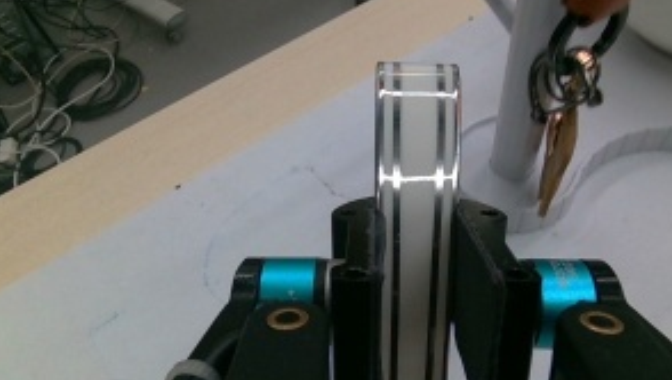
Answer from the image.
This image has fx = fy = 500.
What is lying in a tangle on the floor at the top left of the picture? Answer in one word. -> Cables
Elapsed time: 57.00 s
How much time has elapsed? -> 57.00 s
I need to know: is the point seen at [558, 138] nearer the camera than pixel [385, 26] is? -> Yes
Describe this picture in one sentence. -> A black gripper with blue-green parts holds a shiny, pale rounded object over a white surface, with some keys hanging at the upper right and tangled cables on the floor at the upper left.
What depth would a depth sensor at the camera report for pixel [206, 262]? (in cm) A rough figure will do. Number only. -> 23
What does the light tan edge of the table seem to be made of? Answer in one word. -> Wood
